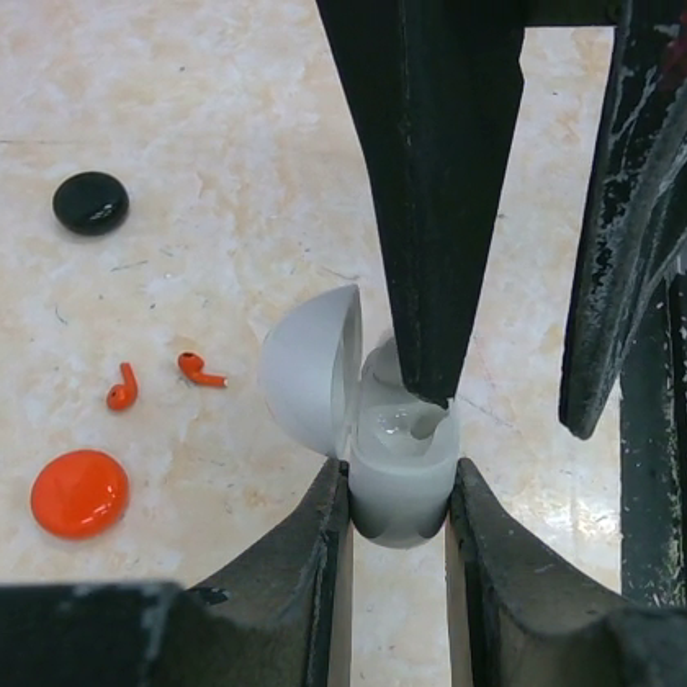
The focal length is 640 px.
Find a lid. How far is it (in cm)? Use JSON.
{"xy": [311, 352], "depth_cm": 11.6}
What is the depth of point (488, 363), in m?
0.406
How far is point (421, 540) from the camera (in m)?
0.123
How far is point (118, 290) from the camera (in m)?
0.420
